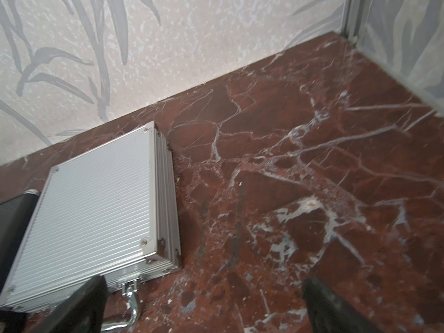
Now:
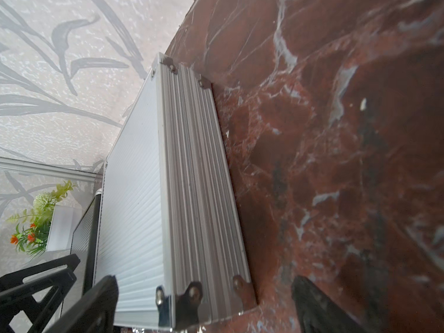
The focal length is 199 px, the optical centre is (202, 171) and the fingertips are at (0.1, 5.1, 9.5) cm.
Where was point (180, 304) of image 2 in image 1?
[158, 244]
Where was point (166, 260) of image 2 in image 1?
[152, 224]
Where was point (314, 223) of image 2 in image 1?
[217, 225]
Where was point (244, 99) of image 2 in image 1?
[192, 165]
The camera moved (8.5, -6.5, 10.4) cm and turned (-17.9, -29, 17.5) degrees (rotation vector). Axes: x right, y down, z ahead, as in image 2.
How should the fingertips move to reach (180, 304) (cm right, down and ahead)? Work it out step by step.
In image 1: (158, 244)
Lens distortion: small
Corrected for the turn = (158, 244) rotated by (17.9, 29, -17.5) degrees = (274, 174)
Shift in y = 174 − 304 = -130 px
Pixels from centre = 174 − 171 = 3 px
Depth = (focal length × move down − pixels from centre × move ahead) / shift = (199 × (-6.5) − 3 × 10.4) / (-130) = (-1293.5 − 31.2) / (-130) = -1324.7 / (-130) = 10.2 cm
Right of the camera ≈ -1.2 cm
Down from the camera ≈ 6.4 cm
From the fingertips = (right, down, depth) − fingertips = (-1.2, 6.4, 10.2) − (0.1, 5.1, 9.5) = (-1.3, 1.3, 0.7) cm
Between the fingers? maybe
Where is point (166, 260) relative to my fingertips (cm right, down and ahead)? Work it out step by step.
In image 1: (152, 224)
Lens distortion: small
Corrected for the turn = (152, 224) rotated by (17.9, 29, -17.5) degrees = (263, 157)
Shift in y = 157 − 260 = -103 px
Pixels from centre = 157 − 171 = -14 px
Depth = (focal length × move down − pixels from centre × move ahead) / shift = (199 × (-6.5) − (-14) × 10.4) / (-103) = (-1293.5 − (-145.6)) / (-103) = -1147.9 / (-103) = 11.1 cm
Right of the camera ≈ -2.0 cm
Down from the camera ≈ 4.6 cm
From the fingertips = (right, down, depth) − fingertips = (-2.0, 4.6, 11.1) − (0.1, 5.1, 9.5) = (-2.1, -0.5, 1.6) cm
Between the fingers? no
